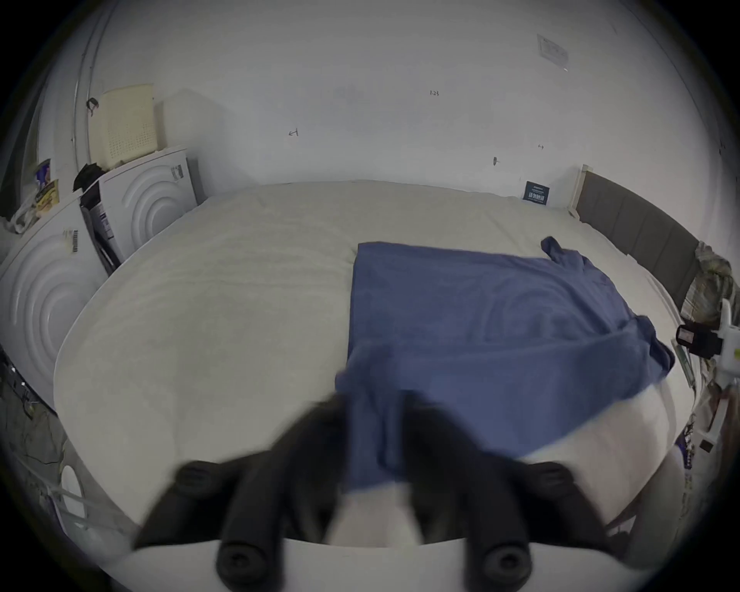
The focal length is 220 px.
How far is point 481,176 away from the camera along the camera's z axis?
2.942 ft

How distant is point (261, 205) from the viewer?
0.62 m

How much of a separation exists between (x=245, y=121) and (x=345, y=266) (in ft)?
3.54

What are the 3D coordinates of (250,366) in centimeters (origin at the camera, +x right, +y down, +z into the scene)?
(-13.3, 7.8, 21.4)

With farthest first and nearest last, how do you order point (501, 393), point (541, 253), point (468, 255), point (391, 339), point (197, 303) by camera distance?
point (541, 253) > point (468, 255) > point (197, 303) > point (391, 339) > point (501, 393)

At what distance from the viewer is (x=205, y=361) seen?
0.21 metres

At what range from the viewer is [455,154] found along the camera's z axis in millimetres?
845

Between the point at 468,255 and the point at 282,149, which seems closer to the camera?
the point at 468,255

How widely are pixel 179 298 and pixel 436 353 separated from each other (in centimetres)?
40.7

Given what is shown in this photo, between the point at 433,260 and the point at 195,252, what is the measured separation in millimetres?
516

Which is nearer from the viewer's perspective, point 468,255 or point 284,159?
point 468,255

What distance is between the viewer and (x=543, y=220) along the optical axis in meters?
0.65

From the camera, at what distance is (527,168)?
82.3cm

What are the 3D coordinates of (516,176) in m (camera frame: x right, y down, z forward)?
(0.757, -0.623, 0.866)

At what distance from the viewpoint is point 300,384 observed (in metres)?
0.20

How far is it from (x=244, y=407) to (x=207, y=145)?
4.465 feet

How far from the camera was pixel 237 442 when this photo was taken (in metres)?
0.15

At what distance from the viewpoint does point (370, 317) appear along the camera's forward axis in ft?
0.88

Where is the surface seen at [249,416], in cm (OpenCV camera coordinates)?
(-11.8, 11.7, 17.2)

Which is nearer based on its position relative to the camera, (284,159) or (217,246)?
(217,246)

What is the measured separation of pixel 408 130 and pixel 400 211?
0.57m

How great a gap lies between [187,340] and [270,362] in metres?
0.14

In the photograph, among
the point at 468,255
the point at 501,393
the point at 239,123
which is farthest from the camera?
the point at 239,123
